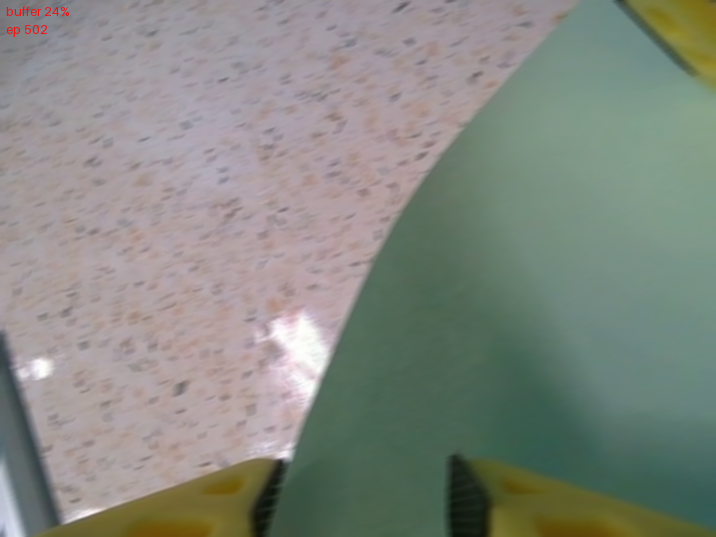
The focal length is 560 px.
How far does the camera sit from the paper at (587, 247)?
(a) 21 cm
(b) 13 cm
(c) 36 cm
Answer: b
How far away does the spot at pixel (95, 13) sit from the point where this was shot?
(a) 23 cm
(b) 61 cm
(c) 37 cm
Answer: a
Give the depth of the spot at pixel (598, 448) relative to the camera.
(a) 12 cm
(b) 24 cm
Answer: a
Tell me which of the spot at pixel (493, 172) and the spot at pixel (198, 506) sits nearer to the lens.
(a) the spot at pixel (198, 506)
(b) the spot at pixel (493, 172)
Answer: a
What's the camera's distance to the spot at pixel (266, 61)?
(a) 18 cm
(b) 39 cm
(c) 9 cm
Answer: a
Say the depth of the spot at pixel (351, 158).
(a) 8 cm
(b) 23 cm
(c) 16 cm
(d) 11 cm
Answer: c
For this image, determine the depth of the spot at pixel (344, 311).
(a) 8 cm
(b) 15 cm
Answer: b
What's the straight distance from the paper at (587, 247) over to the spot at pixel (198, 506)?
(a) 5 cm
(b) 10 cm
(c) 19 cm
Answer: b
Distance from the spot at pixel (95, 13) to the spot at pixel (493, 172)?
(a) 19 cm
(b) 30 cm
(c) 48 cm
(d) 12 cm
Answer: a
